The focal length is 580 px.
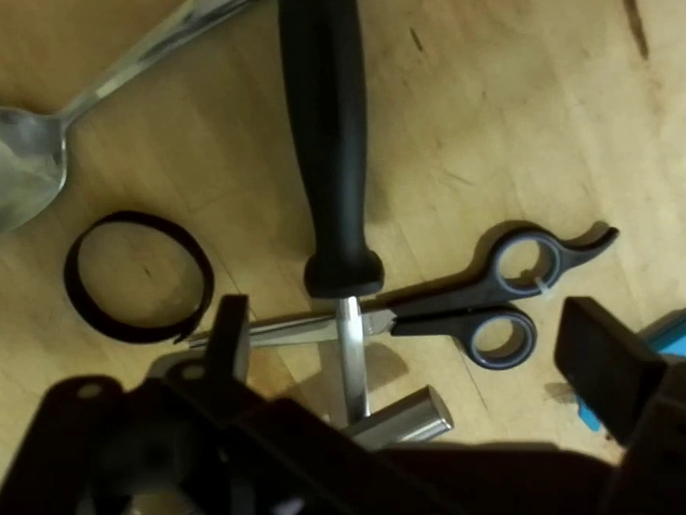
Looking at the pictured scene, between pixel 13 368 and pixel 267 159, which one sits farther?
pixel 13 368

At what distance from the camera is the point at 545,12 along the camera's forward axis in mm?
197

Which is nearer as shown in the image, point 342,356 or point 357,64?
point 357,64

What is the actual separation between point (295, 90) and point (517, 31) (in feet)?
0.259

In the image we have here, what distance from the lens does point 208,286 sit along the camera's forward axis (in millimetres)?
229

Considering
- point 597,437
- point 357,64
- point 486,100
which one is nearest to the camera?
point 357,64

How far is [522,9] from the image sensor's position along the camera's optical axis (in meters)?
0.197

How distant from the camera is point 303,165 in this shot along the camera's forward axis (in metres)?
0.193

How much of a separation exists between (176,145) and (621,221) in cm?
16.8

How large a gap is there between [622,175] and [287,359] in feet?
0.484

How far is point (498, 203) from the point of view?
22.2 centimetres

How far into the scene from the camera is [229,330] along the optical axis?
13.3 centimetres

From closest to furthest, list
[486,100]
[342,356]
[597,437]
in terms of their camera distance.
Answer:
1. [486,100]
2. [342,356]
3. [597,437]

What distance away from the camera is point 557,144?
21.4 cm

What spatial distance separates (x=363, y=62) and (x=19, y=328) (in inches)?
7.18

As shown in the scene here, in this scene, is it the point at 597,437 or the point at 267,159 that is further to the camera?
the point at 597,437

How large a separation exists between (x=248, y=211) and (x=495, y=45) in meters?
0.105

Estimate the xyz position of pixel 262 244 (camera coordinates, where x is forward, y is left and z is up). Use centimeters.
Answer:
(22.6, 3.2, 0.5)

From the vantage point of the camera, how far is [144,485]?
11.3 centimetres

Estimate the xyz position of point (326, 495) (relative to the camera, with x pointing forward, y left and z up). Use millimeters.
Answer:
(78, 2, -32)

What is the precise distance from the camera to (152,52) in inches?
7.64

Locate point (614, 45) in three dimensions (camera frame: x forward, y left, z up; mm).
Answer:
(201, -90, 71)

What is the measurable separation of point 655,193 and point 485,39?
0.279 ft
